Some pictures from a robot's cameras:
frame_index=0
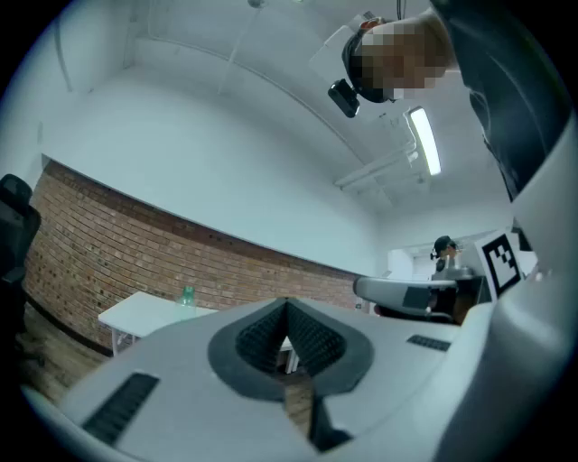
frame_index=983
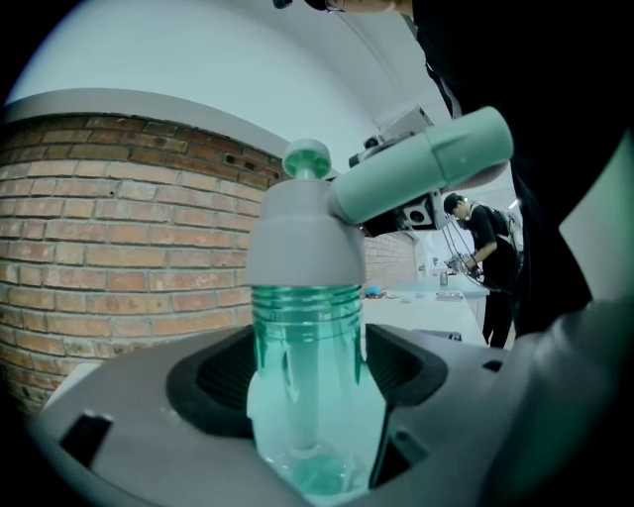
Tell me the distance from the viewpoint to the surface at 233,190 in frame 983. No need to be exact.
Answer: 0.4 metres
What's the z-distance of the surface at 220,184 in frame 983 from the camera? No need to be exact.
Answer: 0.4 metres
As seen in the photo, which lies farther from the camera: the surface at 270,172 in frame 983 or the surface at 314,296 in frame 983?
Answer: The surface at 270,172 in frame 983
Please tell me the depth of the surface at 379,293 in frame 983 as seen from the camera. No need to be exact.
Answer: 1.0 metres
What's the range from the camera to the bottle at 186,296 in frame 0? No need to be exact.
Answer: 0.6 metres
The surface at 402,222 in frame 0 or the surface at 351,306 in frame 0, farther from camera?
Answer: The surface at 402,222 in frame 0
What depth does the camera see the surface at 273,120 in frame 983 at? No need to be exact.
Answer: 0.4 metres
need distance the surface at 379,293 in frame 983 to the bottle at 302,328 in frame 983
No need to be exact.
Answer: 1.1 metres
